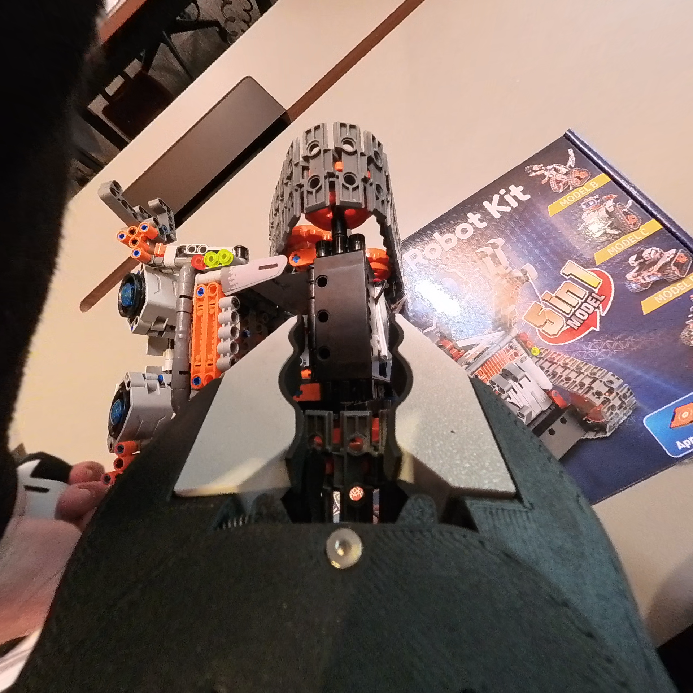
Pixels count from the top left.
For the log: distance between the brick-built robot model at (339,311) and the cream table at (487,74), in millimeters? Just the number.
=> 366
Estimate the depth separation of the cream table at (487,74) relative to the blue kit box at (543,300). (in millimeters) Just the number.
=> 104
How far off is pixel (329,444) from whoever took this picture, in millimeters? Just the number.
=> 112
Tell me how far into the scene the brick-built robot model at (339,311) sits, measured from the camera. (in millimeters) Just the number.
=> 120
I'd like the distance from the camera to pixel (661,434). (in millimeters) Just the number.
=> 176
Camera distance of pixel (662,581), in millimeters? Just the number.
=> 208
